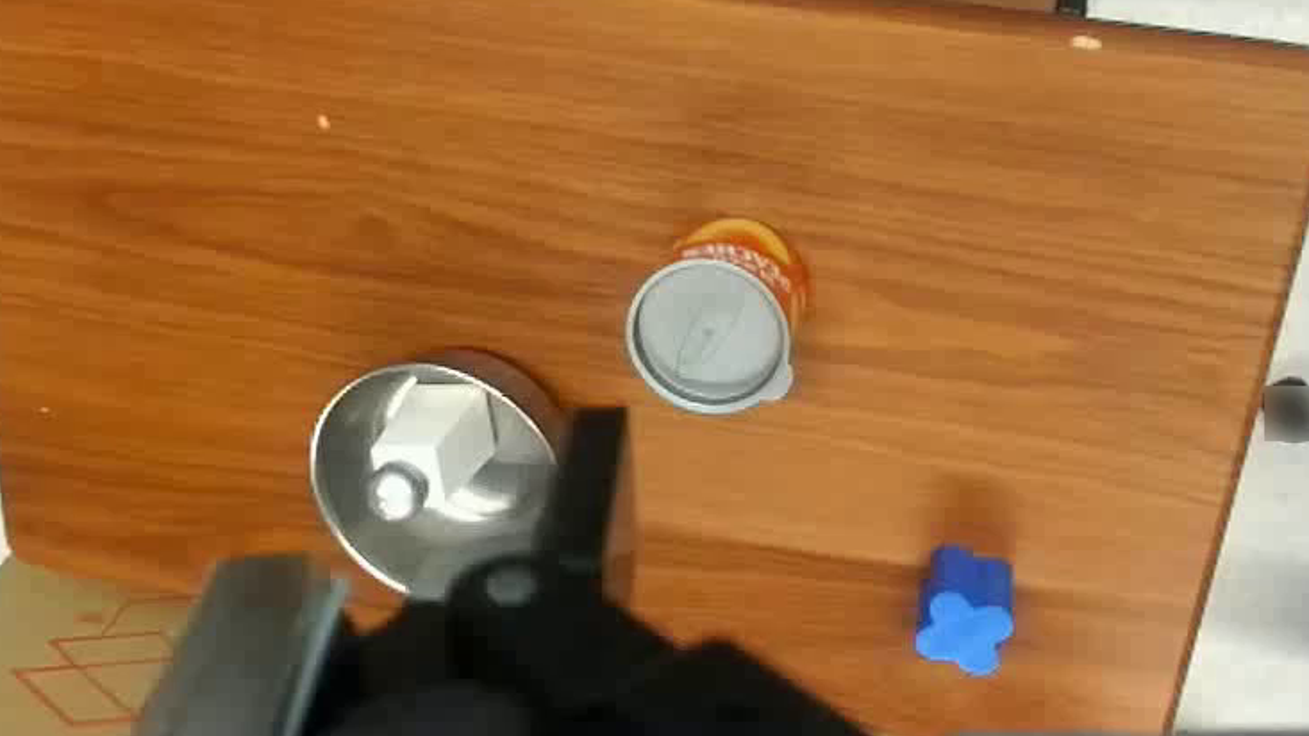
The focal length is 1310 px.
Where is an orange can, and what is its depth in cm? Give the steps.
Pixel: (715, 318)
Opposite edges: (693, 412), (740, 219)
Size in pixels = √((740 - 693)² + (412 - 219)²) = 199 px
Real size ≈ 8.1 cm
Depth = focal length · real size / size in pixels = 1310 · 8.1 / 199 = 53.3 cm
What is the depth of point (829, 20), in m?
0.515
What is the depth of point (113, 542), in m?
0.681
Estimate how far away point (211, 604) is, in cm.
11.0
